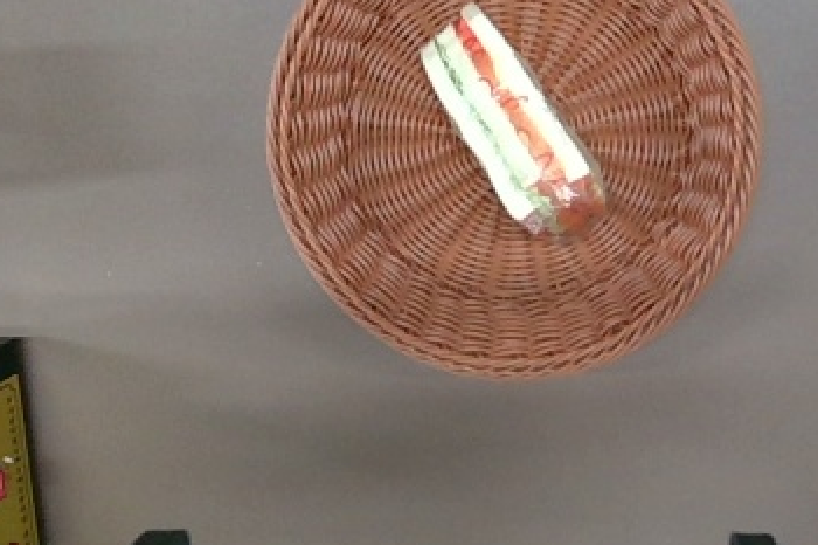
How far should the jaws open to grab the sandwich at (x=510, y=122)?
A: 0.08 m B: 0.05 m
B
I'm trying to tell which is farther from the camera, the round reddish-brown wicker basket at (x=342, y=221) or the sandwich at (x=510, y=122).
A: the round reddish-brown wicker basket B: the sandwich
A
